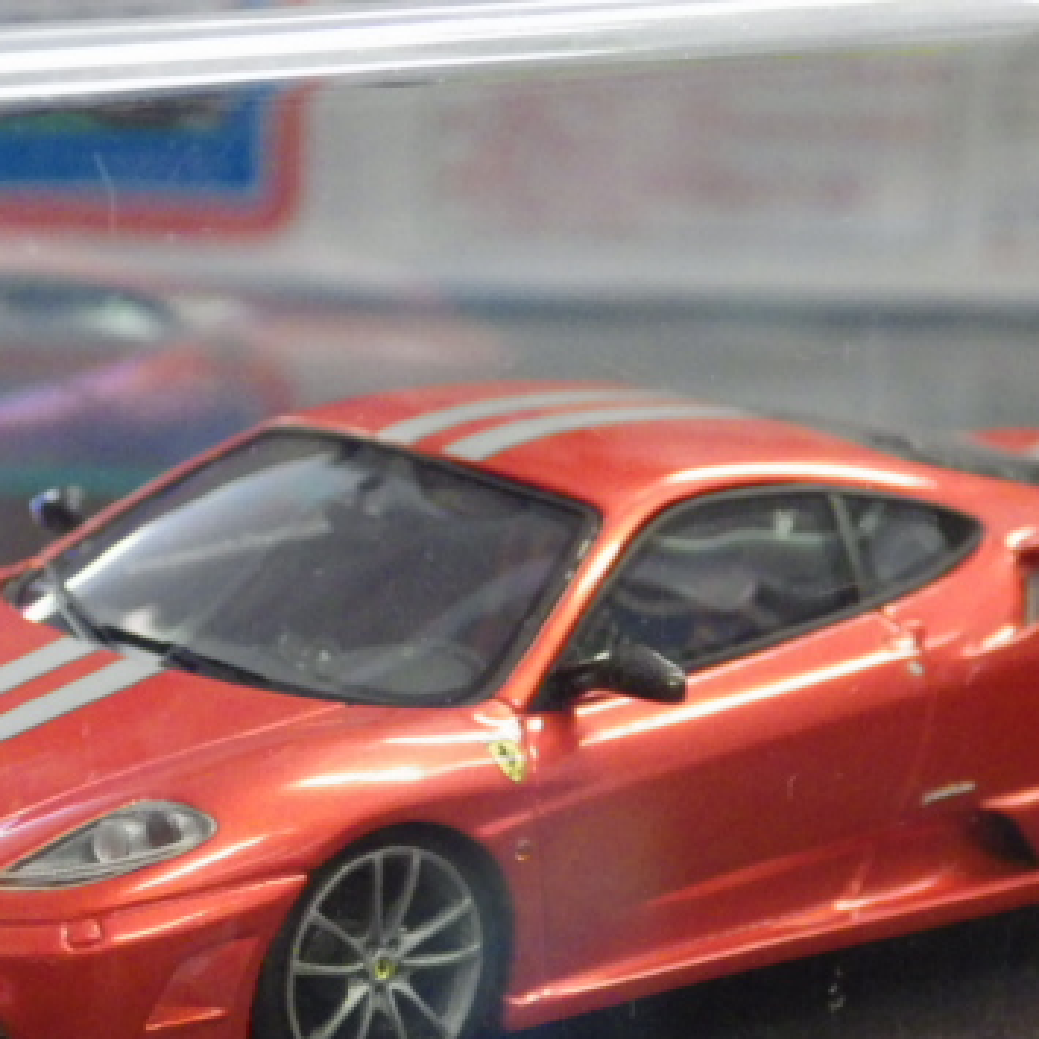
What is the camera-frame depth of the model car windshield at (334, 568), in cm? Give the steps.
Opposite edges: (8, 590), (591, 521)
Real span across the view ≈ 3.0 cm
Span in pixels = sqrt((591 - 8)^2 + (590 - 521)^2) = 587 px
Focal length ≈ 5560 px
Distance from the camera = focal length * real span / span in pixels = 5560 * 3.0 / 587 = 28.4 cm
